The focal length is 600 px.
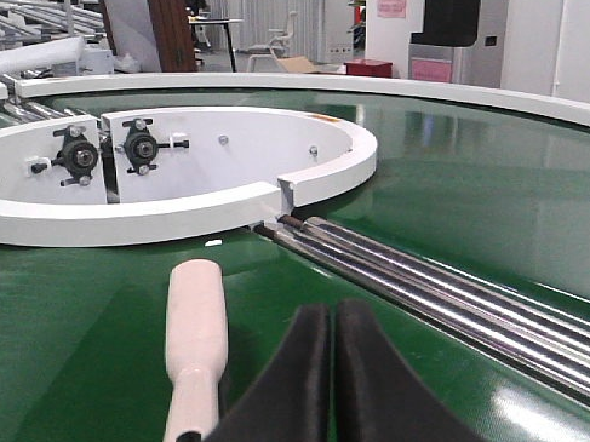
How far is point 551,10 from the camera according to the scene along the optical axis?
128.92 inches

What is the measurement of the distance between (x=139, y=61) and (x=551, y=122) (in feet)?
4.91

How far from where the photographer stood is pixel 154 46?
2051 mm

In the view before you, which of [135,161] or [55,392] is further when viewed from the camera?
[135,161]

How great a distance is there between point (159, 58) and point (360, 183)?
1444mm

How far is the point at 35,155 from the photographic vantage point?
1006mm

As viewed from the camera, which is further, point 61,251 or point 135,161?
point 135,161

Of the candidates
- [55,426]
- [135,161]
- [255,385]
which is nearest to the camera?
[255,385]

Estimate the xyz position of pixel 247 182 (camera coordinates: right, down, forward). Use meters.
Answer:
(-0.091, -0.076, 1.172)

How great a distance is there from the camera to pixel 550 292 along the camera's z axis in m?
0.54

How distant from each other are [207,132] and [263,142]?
11.2cm

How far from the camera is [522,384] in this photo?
0.41 m

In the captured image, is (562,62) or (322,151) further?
(562,62)

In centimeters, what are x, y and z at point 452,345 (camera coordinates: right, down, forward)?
(12.0, 9.5, 45.6)

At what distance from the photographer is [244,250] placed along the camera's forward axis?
63.1 centimetres

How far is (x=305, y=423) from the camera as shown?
0.08m

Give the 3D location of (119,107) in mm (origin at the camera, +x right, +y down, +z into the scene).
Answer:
(-409, -268, 1426)

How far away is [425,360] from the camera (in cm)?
44.1

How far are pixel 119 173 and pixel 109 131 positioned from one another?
8.2 cm

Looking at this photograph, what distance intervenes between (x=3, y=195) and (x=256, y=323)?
614 millimetres

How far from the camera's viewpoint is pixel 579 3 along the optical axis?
10.388ft

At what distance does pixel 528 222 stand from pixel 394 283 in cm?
23.9

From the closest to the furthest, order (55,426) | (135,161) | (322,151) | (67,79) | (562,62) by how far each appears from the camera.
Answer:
(55,426)
(322,151)
(135,161)
(67,79)
(562,62)
